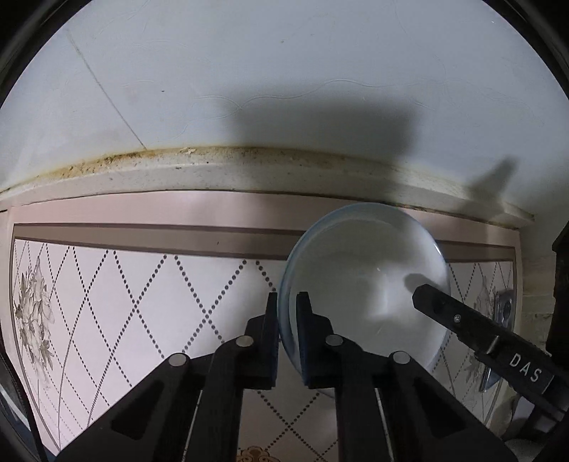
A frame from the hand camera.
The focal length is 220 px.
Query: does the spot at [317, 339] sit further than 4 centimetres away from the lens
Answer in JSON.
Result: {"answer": true}
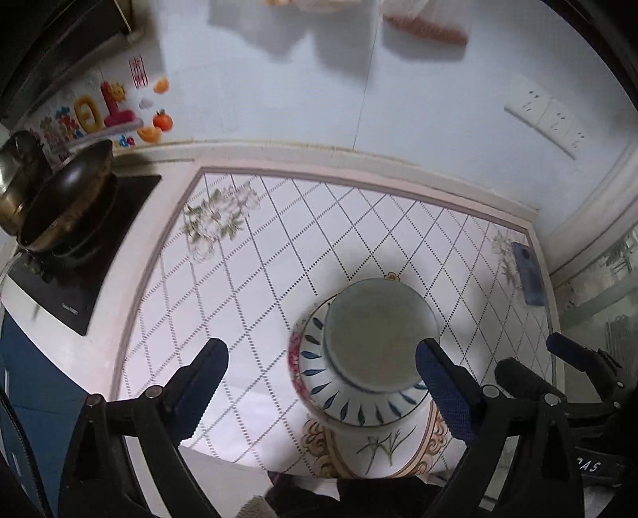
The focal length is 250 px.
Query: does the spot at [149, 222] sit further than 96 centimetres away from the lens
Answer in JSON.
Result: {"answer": false}
